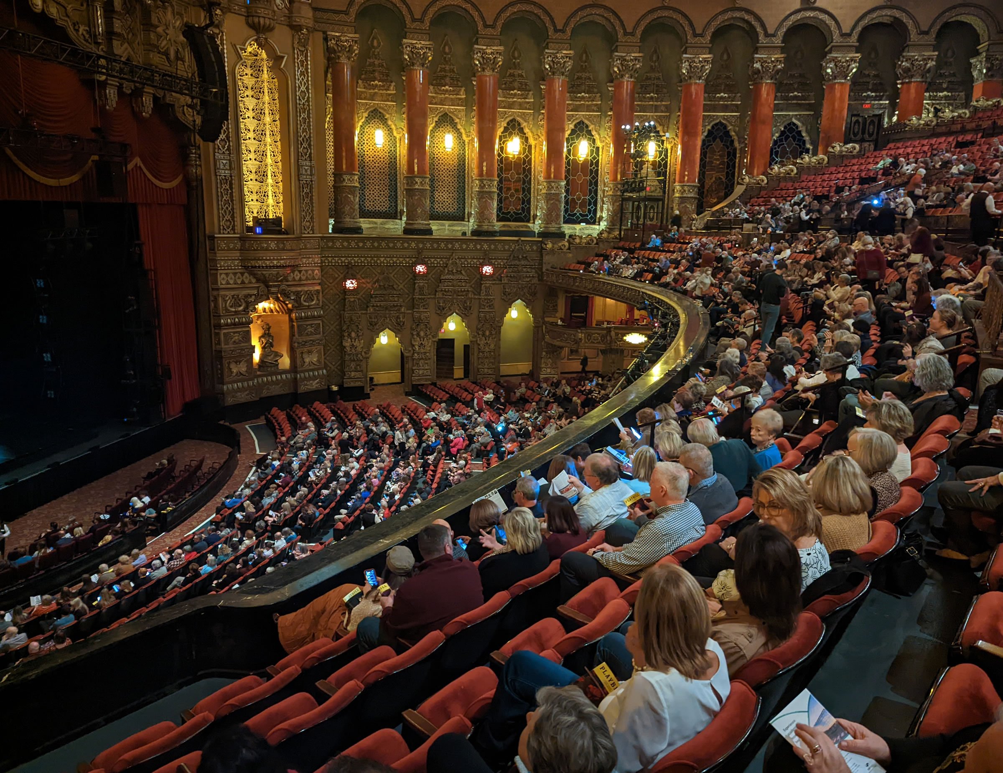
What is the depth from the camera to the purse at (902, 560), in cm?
376.0
